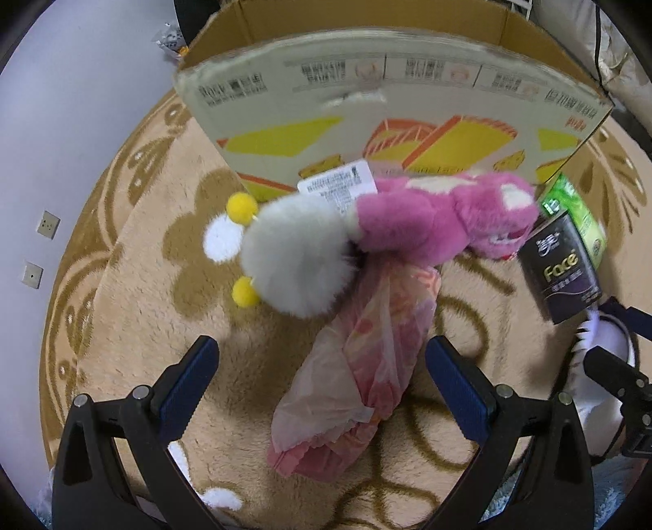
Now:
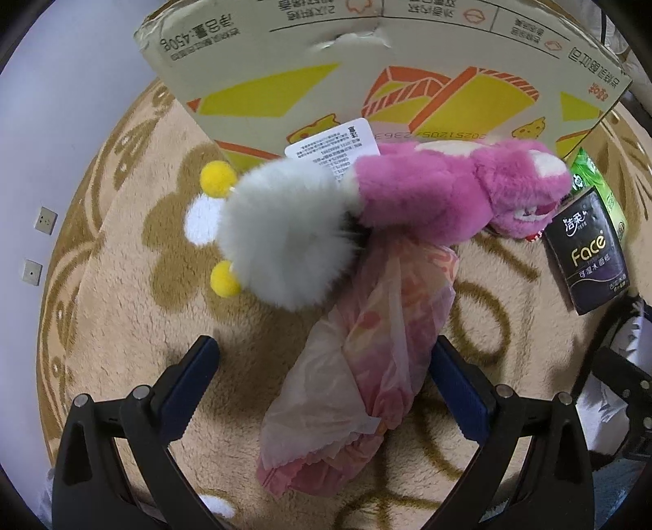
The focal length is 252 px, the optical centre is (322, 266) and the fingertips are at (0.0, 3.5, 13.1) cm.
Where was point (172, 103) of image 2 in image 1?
[186, 125]
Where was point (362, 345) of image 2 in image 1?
[359, 346]
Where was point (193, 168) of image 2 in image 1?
[210, 191]
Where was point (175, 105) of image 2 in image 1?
[191, 129]
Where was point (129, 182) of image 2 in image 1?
[146, 198]
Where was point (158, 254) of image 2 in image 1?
[178, 267]
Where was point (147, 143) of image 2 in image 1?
[163, 162]
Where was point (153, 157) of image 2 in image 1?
[169, 177]
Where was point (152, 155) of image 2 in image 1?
[168, 174]
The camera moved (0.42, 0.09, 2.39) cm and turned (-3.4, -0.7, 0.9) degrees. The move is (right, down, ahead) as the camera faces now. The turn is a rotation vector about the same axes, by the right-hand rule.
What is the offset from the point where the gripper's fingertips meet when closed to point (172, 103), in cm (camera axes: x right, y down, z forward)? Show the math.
In image 1: (186, 125)
Lens distortion: too large to triangulate
Estimated depth ~ 17.6 cm
Right of the camera ~ -14.8 cm
Down from the camera ~ -16.0 cm
Offset = (right, down, depth) - fingertips = (-14.8, -16.0, 17.6) - (0.0, 3.5, 13.1) = (-14.8, -19.5, 4.5) cm
If I closed now, would that point be between the fingertips? no
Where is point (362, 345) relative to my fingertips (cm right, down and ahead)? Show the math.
In image 1: (359, 346)
Lens distortion: too large to triangulate
Estimated depth ~ 9.0 cm
Right of the camera ~ 1.5 cm
Down from the camera ~ 3.0 cm
Offset = (right, down, depth) - fingertips = (1.5, 3.0, 9.0) - (0.0, 3.5, 13.1) = (1.5, -0.5, -4.1) cm
If I closed now, would that point be between the fingertips? maybe
